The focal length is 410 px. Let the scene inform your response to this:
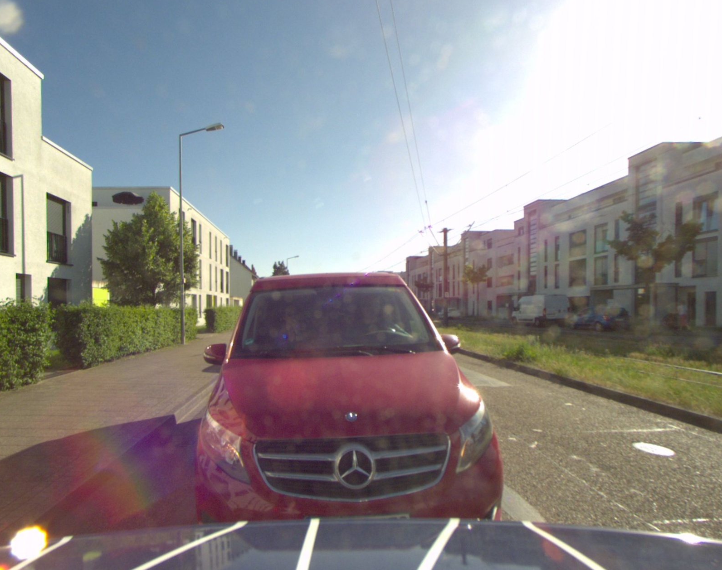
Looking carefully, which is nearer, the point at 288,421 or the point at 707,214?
the point at 288,421

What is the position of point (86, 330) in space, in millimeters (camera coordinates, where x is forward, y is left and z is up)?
(8915, 6459, -1060)

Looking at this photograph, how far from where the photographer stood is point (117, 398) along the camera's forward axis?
265 inches

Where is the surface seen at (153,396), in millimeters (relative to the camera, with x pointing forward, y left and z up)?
(7012, 3821, -2032)

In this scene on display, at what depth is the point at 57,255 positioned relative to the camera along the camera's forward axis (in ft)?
45.4

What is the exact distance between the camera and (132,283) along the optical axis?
51.2 ft

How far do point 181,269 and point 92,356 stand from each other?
683 cm

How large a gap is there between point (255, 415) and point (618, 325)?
28860mm

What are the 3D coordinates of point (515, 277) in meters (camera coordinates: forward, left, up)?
(56.02, -19.37, 0.68)

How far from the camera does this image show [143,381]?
8.41 meters

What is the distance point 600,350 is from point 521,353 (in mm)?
6682

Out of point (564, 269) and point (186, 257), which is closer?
point (186, 257)

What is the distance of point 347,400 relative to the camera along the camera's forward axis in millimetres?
2461

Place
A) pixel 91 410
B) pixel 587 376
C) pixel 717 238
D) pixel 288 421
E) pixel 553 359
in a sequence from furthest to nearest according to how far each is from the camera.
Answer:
pixel 717 238, pixel 553 359, pixel 587 376, pixel 91 410, pixel 288 421

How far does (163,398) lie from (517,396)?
628 cm

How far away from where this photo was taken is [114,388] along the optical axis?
7.43 meters

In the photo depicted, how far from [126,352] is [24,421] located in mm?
6176

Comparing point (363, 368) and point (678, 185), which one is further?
point (678, 185)

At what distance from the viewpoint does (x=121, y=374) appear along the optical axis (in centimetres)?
903

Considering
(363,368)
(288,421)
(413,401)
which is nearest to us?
(288,421)

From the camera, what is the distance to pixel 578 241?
141 feet

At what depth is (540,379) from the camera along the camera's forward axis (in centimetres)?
861

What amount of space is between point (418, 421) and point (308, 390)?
0.71m
